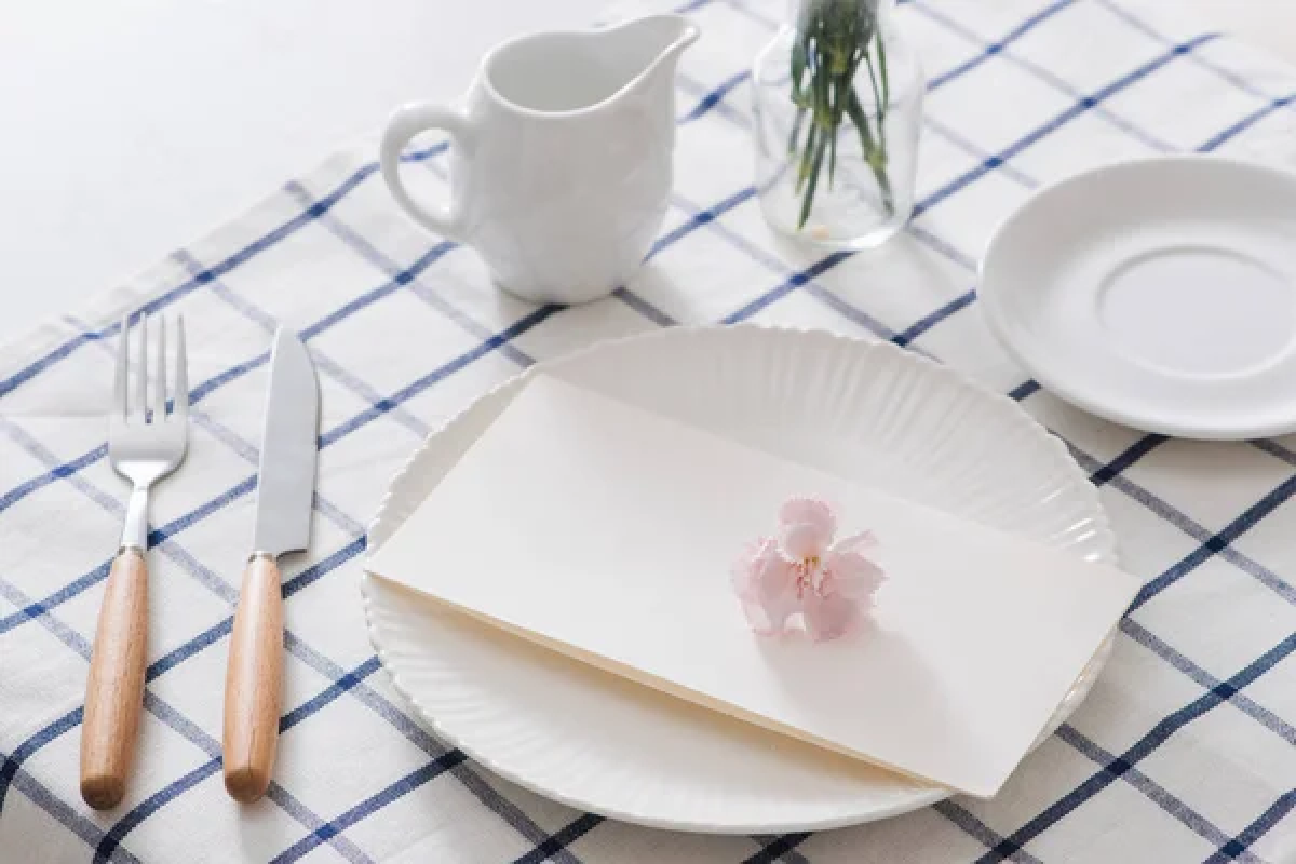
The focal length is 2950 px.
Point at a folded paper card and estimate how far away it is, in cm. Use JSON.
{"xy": [672, 610], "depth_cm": 92.6}
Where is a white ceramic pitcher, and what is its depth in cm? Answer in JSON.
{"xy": [558, 156], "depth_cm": 102.2}
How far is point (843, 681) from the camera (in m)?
0.897
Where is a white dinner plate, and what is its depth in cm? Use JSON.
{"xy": [778, 417], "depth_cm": 100.3}
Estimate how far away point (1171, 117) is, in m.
1.149
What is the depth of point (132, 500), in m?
0.992
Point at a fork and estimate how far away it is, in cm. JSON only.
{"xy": [128, 575], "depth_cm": 95.1}
